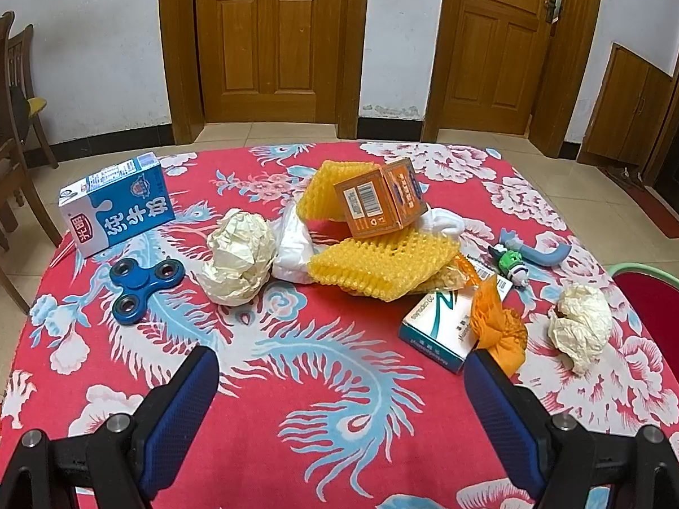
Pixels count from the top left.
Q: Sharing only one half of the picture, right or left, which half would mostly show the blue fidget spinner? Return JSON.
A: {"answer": "left"}
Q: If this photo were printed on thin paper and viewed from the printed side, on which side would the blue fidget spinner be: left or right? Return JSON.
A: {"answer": "left"}
